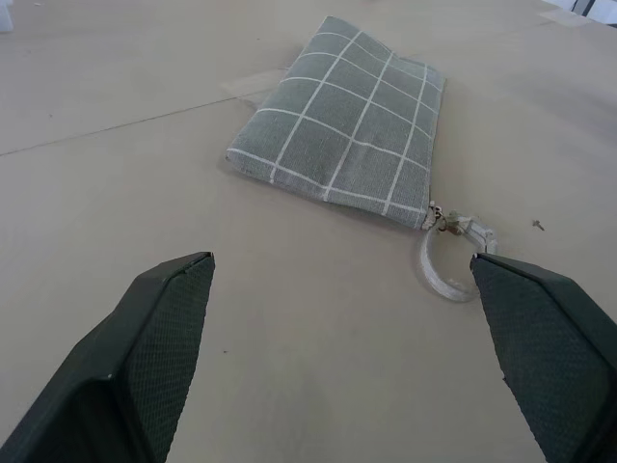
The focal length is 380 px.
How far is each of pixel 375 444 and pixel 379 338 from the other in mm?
46

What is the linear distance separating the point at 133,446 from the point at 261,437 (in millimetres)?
85

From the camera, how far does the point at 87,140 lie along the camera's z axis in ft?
0.821

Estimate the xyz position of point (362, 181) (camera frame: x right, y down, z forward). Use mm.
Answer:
(34, -32, 236)

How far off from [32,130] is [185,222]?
0.459ft

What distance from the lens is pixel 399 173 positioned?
24.4cm

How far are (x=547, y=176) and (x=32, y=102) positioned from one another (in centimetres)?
38.2

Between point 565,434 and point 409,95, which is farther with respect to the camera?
point 409,95

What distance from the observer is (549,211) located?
0.816 feet

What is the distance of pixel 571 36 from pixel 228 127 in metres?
0.533

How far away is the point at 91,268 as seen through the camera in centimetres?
18.3

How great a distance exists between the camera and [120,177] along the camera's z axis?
0.229m

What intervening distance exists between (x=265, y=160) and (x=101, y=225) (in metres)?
0.098

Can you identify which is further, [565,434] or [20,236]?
[20,236]

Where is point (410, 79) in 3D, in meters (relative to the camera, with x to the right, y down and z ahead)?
(0.090, -0.135, 0.331)

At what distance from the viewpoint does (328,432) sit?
0.142 meters

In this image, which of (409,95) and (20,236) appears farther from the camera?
(409,95)

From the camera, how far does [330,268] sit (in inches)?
7.79

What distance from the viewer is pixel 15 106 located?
0.269 metres

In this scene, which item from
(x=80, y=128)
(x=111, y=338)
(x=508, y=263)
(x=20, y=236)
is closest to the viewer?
(x=111, y=338)

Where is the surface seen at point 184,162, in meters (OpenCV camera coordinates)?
(-0.080, -0.045, 0.244)

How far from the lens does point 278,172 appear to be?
0.230 m

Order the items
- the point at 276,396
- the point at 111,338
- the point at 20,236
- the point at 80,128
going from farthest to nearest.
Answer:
the point at 80,128 > the point at 20,236 > the point at 276,396 > the point at 111,338
